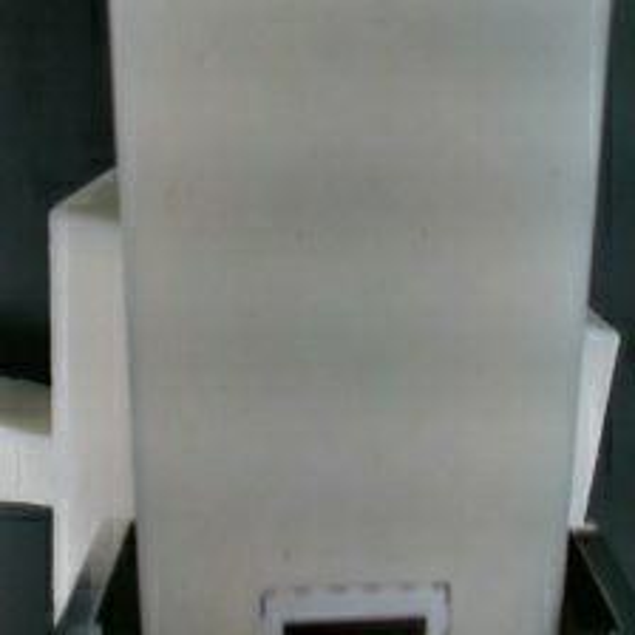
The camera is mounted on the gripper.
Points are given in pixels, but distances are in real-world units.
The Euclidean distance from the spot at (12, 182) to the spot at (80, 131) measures 3.6 centimeters.
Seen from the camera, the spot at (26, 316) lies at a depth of 22.2 centimeters.
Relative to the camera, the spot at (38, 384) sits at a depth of 22.7 centimeters.
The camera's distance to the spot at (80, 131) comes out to 21.1 centimeters.
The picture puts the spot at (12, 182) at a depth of 21.2 centimeters.
